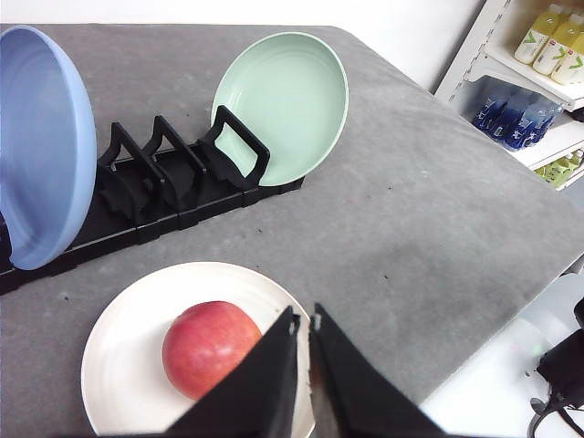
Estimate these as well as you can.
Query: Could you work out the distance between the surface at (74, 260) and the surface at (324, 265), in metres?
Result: 0.269 m
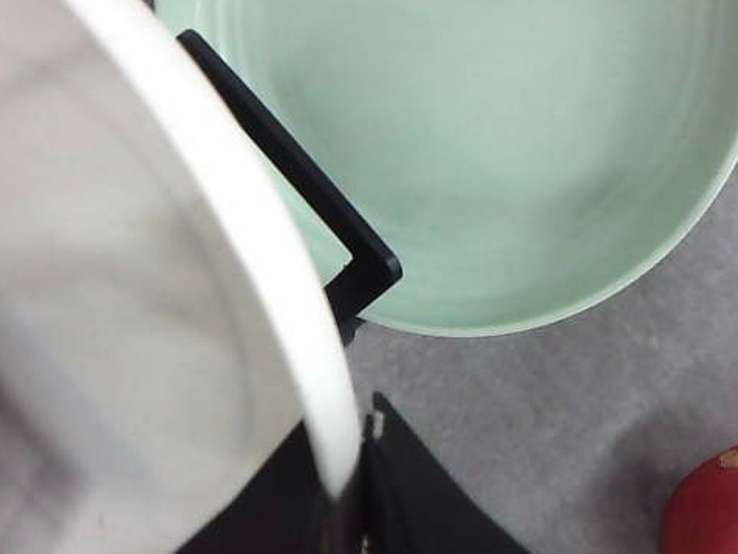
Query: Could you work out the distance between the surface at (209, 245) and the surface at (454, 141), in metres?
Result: 0.140 m
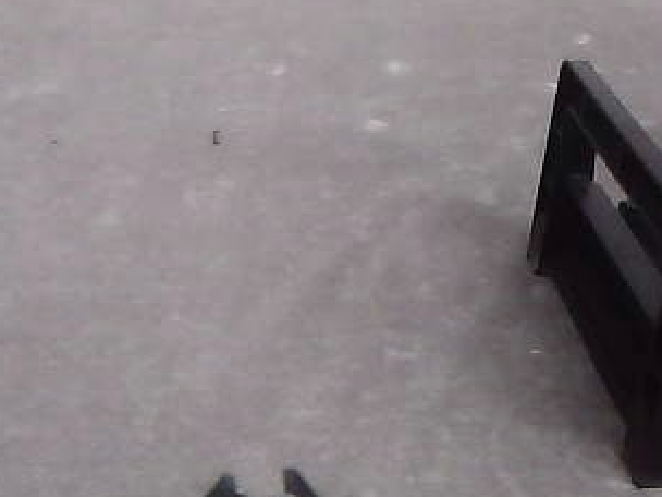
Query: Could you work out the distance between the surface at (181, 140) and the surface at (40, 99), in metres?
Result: 0.091 m
